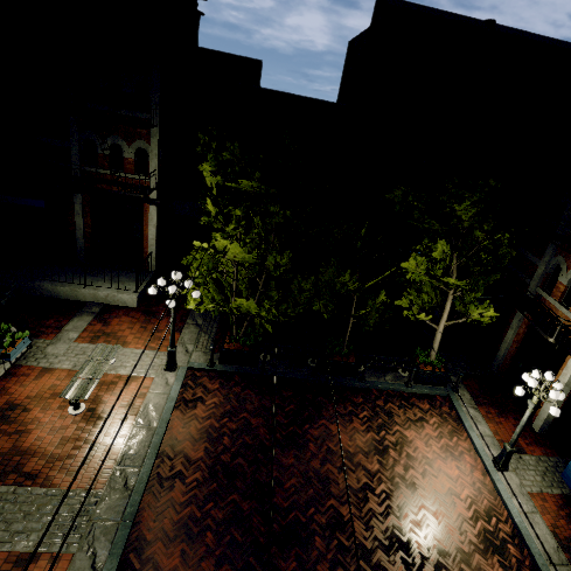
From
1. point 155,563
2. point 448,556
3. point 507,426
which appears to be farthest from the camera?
point 507,426

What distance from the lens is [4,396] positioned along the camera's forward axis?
11543 mm

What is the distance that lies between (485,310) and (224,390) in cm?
960

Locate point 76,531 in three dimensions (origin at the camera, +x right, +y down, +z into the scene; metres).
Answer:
(-4.36, 5.12, 8.84)

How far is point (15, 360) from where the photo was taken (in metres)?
12.7

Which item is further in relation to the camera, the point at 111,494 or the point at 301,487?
the point at 301,487

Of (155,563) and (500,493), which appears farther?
(500,493)

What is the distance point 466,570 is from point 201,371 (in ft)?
30.2

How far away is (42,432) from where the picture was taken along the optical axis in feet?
35.2

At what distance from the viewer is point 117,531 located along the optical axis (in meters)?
8.92

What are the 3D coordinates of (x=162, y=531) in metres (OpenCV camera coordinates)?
(-2.67, 5.41, 9.16)

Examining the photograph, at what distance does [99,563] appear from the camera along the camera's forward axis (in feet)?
27.6

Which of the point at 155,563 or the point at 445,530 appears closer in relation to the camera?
the point at 155,563

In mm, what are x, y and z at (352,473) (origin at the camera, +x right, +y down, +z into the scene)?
(1924, 5205, 10956)

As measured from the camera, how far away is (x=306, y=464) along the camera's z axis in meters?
11.0

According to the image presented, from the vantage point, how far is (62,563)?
27.5 ft

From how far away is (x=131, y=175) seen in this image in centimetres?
1563

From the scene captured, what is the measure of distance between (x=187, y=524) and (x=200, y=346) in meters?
6.15

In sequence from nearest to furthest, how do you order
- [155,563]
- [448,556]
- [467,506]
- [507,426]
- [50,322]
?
[155,563], [448,556], [467,506], [507,426], [50,322]

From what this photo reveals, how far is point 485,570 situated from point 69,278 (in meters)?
16.9

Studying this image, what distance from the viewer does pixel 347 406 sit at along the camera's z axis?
42.9 feet

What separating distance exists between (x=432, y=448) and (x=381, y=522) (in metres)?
3.20

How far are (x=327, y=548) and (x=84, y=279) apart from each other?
12.7 m
